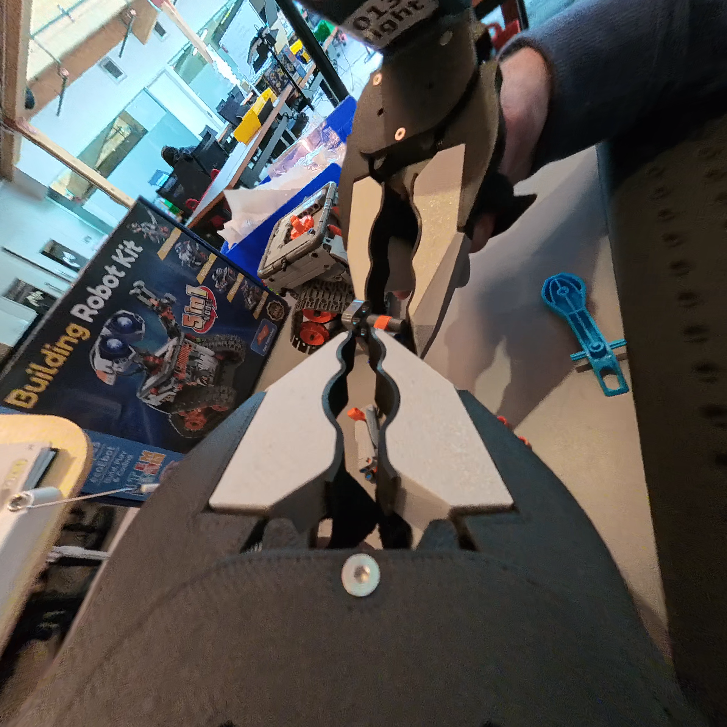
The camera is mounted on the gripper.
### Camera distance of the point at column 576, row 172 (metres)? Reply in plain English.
Somewhere near 0.269 m.

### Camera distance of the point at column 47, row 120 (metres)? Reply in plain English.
Somewhere near 4.694 m.

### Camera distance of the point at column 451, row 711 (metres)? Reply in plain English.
Somewhere near 0.037 m.

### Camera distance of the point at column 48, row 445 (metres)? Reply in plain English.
Somewhere near 0.242 m.

